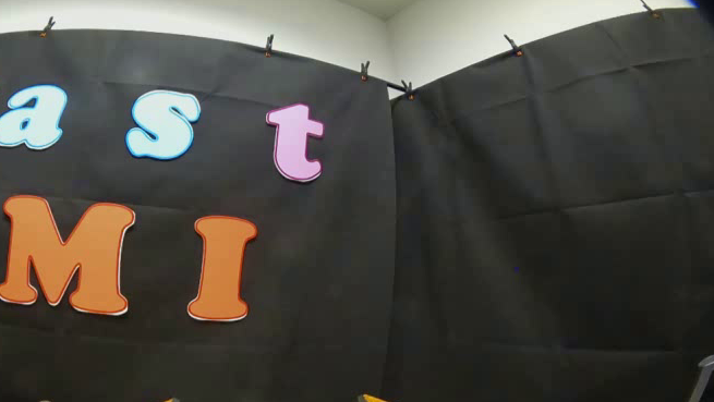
[request] Checking: how far is the point at (409, 51) from my camera right now?
[reply] Approx. 173.2 cm
[request] Checking: how far is the point at (280, 246) from my camera right now?
[reply] Approx. 92.2 cm
[request] Checking: how far is the point at (492, 70) from my camera right now?
[reply] Approx. 108.1 cm
[request] Checking: how far is the point at (474, 48) from my camera right now?
[reply] Approx. 136.5 cm
